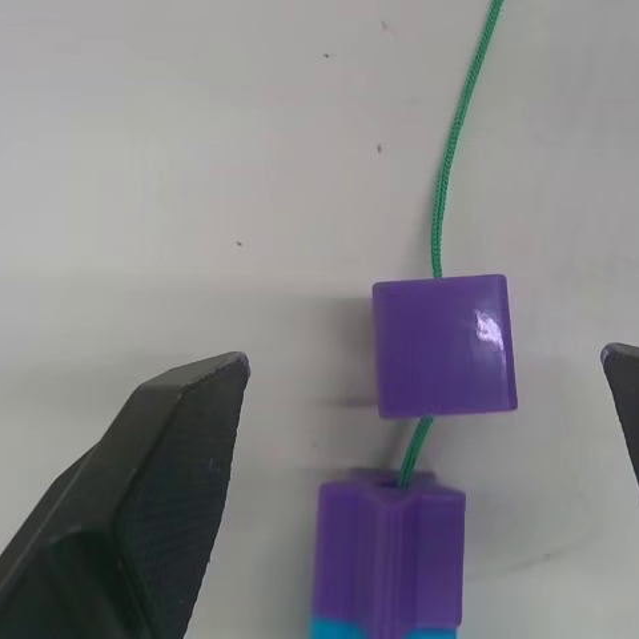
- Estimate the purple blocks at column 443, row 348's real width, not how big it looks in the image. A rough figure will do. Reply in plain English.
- To grasp the purple blocks at column 443, row 348, the gripper must open about 3 cm.
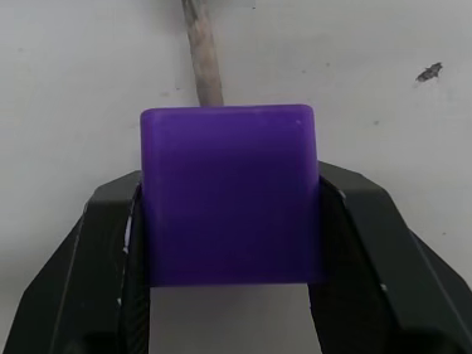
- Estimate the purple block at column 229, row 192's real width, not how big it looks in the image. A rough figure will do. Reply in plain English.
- To grasp the purple block at column 229, row 192, the gripper must open about 3 cm.
